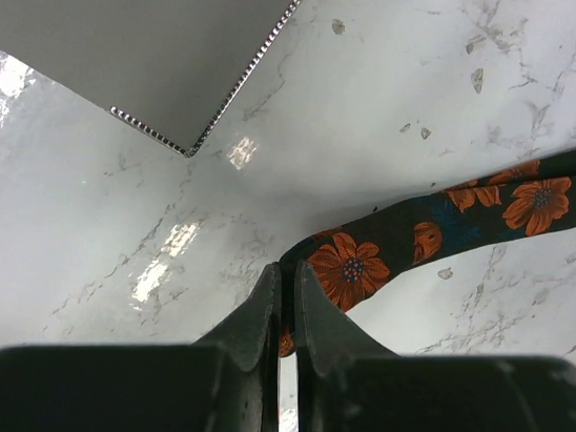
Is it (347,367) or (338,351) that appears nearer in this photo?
(347,367)

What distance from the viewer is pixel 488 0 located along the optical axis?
0.565 feet

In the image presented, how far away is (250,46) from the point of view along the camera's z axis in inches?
4.62

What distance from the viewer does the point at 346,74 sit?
16.4cm

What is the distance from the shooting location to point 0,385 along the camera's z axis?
1.26 inches

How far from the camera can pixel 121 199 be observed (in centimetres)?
15.5

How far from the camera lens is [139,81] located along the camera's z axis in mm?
114

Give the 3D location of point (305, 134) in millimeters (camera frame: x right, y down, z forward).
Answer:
(7, -33, 169)

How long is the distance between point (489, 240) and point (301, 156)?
0.12 meters

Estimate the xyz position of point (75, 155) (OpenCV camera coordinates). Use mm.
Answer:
(-74, -21, 143)

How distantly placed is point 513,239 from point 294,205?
12.7cm

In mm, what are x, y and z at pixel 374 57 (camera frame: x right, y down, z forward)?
(35, -64, 165)

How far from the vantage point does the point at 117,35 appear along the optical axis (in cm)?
10.8

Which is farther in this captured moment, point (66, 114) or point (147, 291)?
point (147, 291)

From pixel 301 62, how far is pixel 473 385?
145 mm

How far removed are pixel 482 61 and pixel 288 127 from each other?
0.312 feet

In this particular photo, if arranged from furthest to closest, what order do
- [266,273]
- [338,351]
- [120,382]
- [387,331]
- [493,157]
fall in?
[387,331]
[493,157]
[266,273]
[338,351]
[120,382]

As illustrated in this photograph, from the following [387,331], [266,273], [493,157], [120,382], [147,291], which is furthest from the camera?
[387,331]

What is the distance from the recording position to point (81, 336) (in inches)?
6.76

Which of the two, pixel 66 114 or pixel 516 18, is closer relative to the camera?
pixel 66 114

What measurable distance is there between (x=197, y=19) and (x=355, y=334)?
9.0 cm

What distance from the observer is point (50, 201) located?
147 millimetres

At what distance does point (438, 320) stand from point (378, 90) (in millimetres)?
145
